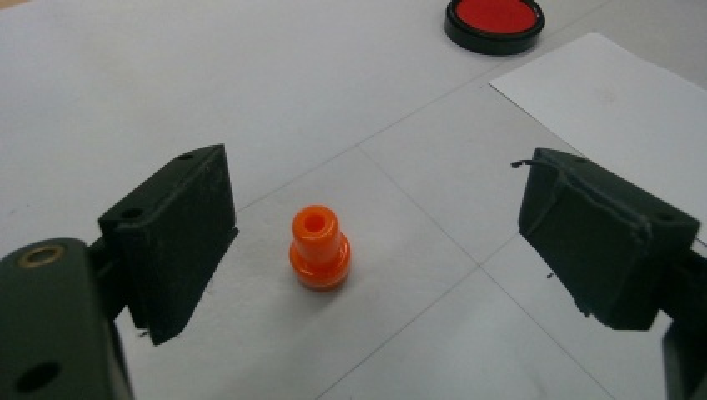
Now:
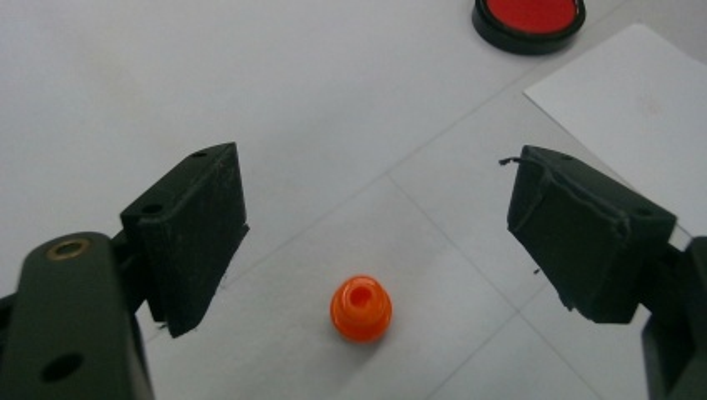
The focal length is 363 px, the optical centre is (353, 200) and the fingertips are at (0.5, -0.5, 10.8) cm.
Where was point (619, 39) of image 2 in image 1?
[577, 44]
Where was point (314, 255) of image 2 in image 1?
[281, 213]
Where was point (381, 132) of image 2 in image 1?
[353, 112]
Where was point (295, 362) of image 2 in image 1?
[252, 307]
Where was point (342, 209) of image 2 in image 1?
[313, 174]
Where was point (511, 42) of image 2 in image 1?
[477, 42]
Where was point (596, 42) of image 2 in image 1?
[556, 46]
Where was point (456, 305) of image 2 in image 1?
[418, 259]
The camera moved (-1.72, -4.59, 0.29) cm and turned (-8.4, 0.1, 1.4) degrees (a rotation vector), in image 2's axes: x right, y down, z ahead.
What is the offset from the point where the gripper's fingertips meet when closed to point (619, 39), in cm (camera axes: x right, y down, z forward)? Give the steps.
Same point in image 1: (577, 44)
Lens distortion: small
Corrected for the turn = (577, 44) rotated by (8.4, -0.1, -1.4) degrees = (589, -30)
Disparity in y = -30 - 39 = -69 px
Pixels from centre = -30 - 200 = -230 px
Depth = (focal length × move down - pixels from centre × move ahead) / disparity = (363 × (-4.59) - (-230) × 0.29) / (-69) = (-1666.17 - (-66.7)) / (-69) = -1599.47 / (-69) = 23.2 cm
Right of the camera ≈ 17.2 cm
Down from the camera ≈ -10.4 cm
From the fingertips = (right, down, depth) - fingertips = (17.2, -10.4, 23.2) - (0.5, -0.5, 10.8) = (16.7, -9.9, 12.4) cm
Between the fingers? no
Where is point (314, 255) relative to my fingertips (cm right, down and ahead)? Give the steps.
Same point in image 1: (281, 213)
Lens distortion: small
Corrected for the turn = (281, 213) rotated by (8.4, -0.1, -1.4) degrees = (280, 161)
Disparity in y = 161 - 255 = -94 px
Pixels from centre = 161 - 200 = -39 px
Depth = (focal length × move down - pixels from centre × move ahead) / disparity = (363 × (-4.59) - (-39) × 0.29) / (-94) = (-1666.17 - (-11.31)) / (-94) = -1654.86 / (-94) = 17.6 cm
Right of the camera = (x - centre x) × depth / focal length = (314 - 353) × 17.6 / 363 = -1.9 cm
Down from the camera = (y - centre y) × depth / focal length = (255 - 200) × 17.6 / 363 = 2.7 cm
From the fingertips = (right, down, depth) - fingertips = (-1.9, 2.7, 17.6) - (0.5, -0.5, 10.8) = (-2.4, 3.2, 6.8) cm
Between the fingers? no
